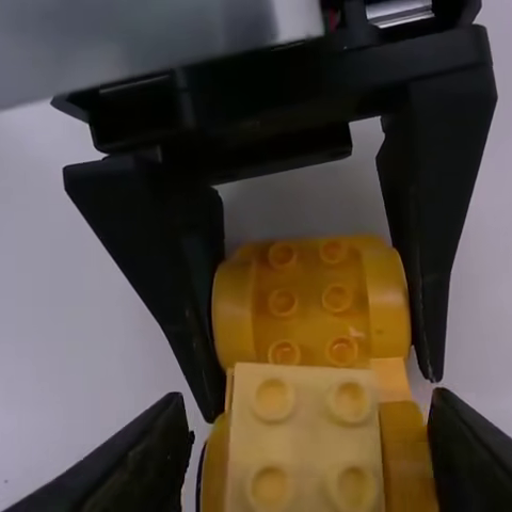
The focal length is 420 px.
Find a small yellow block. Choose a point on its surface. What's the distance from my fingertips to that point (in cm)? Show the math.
Where the fingertips would meet: at (309, 414), depth ~ 9.5 cm
Small yellow block: at (303, 421), depth ~ 9.0 cm
Forward = object depth - fingertip depth = 9.0 - 9.5 = -0.5 cm
Right of the fingertips ~ -0.1 cm
Down from the fingertips ~ 0.0 cm
Total distance = sqrt(forward**2 + right**2 + down**2) = sqrt((-0.5)**2 + (-0.1)**2 + 0.0**2) = 0.5 cm
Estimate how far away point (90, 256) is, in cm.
16.4
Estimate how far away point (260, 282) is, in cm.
11.9
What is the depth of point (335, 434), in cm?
8.9
